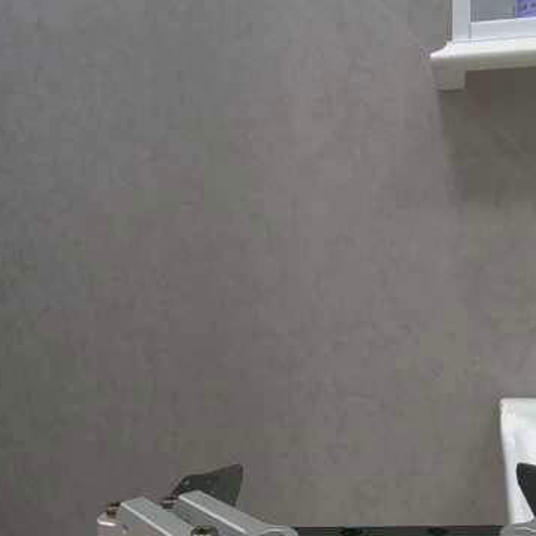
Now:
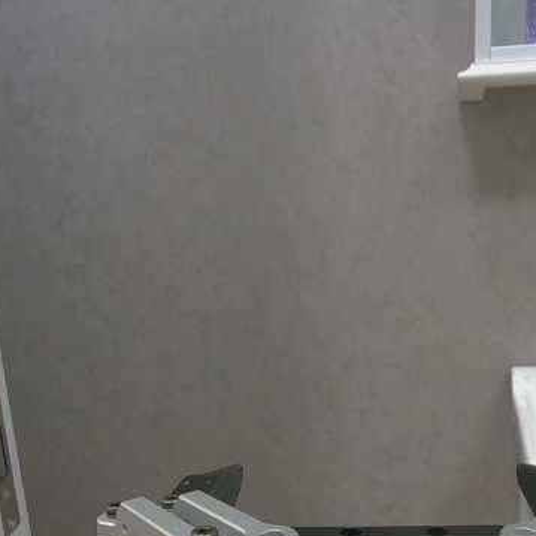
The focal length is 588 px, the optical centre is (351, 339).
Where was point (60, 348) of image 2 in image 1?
out of view
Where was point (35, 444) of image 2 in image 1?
out of view
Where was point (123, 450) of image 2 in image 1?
out of view
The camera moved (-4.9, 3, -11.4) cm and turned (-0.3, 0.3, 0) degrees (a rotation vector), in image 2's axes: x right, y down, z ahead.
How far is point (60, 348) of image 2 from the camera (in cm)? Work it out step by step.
Match in image 1: out of view, so can't triangulate
Depth by eye ≈ 28.3 cm
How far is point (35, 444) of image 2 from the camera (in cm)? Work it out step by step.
Match in image 1: out of view, so can't triangulate
Depth by eye ≈ 29.8 cm
